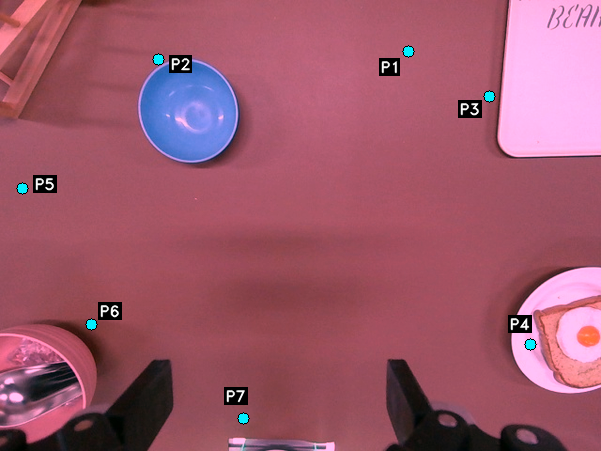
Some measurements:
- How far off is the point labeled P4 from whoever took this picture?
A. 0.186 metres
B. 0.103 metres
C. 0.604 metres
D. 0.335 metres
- C. 0.604 metres
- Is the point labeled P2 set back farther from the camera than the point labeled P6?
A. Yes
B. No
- B. No
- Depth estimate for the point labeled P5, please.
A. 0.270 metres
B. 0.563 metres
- B. 0.563 metres
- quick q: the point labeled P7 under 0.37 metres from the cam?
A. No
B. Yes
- A. No
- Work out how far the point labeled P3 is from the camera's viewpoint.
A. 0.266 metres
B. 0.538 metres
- B. 0.538 metres
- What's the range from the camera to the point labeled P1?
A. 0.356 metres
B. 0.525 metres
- B. 0.525 metres
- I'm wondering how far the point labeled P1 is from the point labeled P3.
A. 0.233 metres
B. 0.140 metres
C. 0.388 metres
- B. 0.140 metres
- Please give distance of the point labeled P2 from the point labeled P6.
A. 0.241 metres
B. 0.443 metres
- B. 0.443 metres
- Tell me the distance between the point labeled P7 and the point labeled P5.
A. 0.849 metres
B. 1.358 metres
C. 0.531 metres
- C. 0.531 metres
